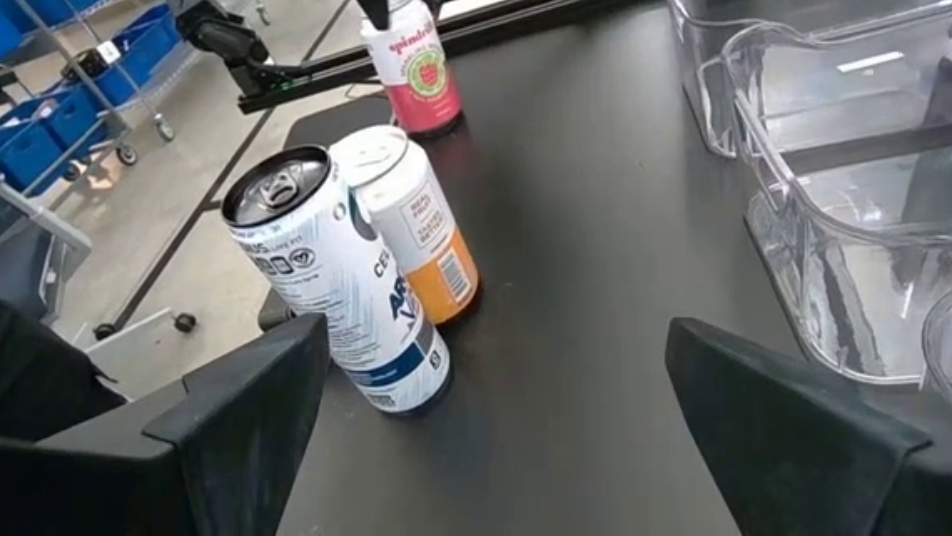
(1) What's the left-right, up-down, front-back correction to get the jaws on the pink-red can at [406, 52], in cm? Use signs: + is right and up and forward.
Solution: (-5.0, 4.0, 43.2)
